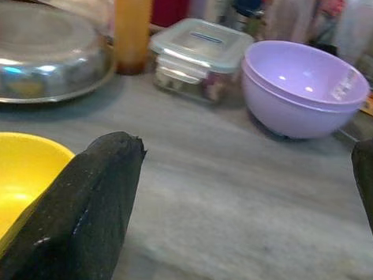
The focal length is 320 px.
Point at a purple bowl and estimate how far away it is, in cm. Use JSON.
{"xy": [303, 88], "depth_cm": 41.2}
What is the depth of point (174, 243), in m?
0.235
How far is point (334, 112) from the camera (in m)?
0.325
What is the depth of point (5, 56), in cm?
29.7
